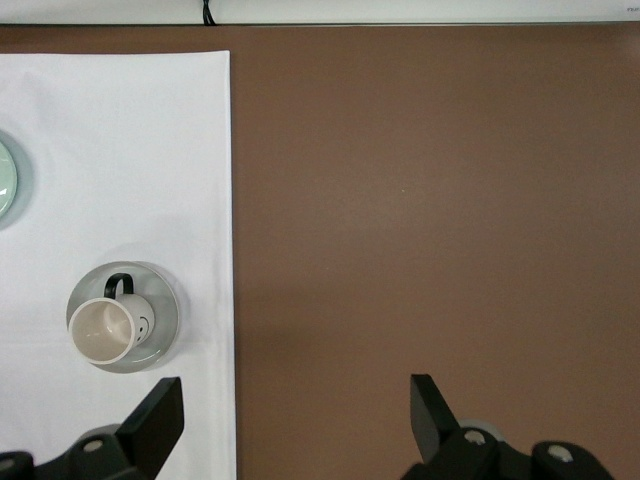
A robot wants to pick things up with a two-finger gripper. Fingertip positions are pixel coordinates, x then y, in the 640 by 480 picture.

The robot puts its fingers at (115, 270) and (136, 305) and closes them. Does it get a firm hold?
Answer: No

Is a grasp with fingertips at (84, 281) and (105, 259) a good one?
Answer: No

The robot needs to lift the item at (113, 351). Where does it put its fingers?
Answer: [[123, 330], [157, 314]]

